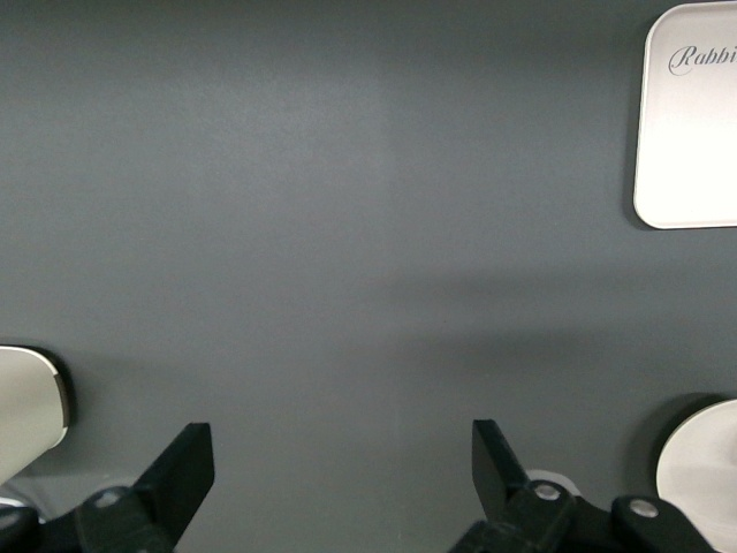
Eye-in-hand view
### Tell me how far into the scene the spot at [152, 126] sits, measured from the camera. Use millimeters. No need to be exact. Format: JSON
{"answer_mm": 480}

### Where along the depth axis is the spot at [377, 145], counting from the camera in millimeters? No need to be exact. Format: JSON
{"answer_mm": 478}

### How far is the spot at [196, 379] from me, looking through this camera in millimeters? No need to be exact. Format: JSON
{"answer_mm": 539}

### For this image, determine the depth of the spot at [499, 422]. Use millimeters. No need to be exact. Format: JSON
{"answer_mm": 541}

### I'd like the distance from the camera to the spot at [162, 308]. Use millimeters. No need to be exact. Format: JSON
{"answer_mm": 521}

